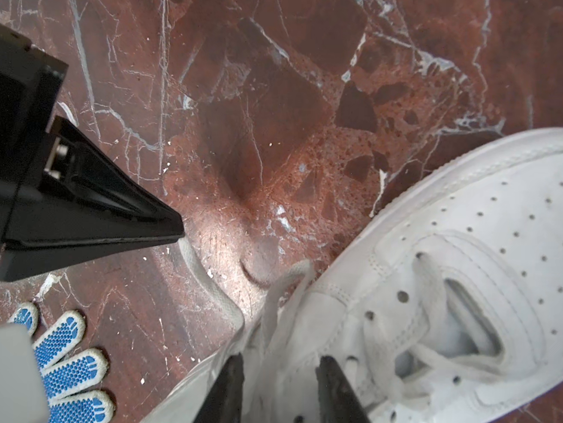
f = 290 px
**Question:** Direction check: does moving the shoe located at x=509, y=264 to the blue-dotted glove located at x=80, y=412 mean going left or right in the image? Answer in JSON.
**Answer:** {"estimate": "left"}

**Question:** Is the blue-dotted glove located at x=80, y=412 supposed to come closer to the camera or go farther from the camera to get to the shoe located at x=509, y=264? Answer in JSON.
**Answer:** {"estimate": "closer"}

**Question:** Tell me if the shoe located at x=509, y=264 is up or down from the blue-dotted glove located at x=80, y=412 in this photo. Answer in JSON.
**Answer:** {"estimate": "up"}

